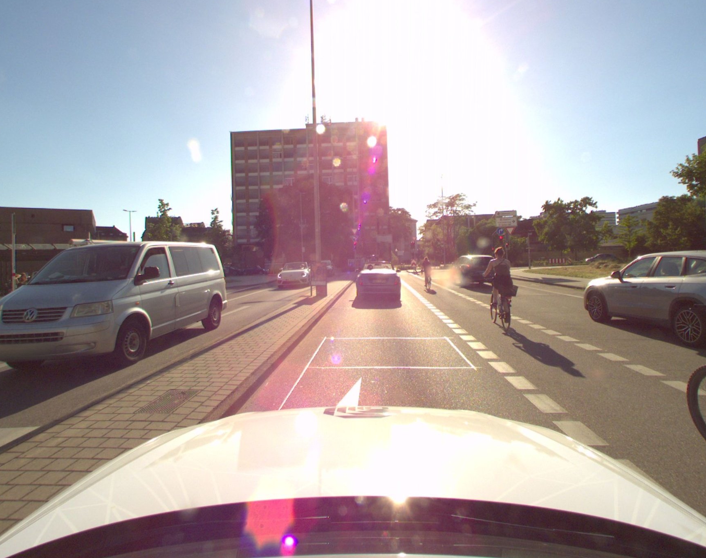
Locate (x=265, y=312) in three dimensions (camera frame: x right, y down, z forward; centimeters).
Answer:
(-233, 85, 1050)

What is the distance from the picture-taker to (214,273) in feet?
29.8

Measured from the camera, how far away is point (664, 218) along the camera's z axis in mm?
71105

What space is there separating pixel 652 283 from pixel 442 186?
46.6 metres

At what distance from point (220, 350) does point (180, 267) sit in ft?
7.69

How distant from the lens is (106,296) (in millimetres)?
5761

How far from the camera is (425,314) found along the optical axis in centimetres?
1062

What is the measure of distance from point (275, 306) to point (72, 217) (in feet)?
125

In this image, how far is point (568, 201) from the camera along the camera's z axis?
242 feet

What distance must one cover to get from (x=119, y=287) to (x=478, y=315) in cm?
813

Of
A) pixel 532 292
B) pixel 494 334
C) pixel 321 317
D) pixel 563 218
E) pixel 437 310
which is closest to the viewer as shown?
pixel 494 334

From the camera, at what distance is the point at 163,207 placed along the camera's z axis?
25.7 meters

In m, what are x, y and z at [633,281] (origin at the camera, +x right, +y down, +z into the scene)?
(5.73, 0.05, 8.19)

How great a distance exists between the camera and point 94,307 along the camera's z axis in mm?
5906

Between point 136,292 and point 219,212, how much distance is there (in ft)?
91.7

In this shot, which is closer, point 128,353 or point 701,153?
point 128,353

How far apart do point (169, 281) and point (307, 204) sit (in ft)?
240

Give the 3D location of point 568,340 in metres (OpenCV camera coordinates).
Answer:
(3.84, 1.08, 7.19)

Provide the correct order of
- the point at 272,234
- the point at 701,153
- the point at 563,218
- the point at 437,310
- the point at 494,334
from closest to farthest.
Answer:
the point at 494,334 → the point at 437,310 → the point at 701,153 → the point at 563,218 → the point at 272,234

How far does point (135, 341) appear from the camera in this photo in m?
6.14

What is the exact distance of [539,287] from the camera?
1940 cm

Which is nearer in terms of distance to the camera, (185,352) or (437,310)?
(185,352)

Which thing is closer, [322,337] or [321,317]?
[322,337]
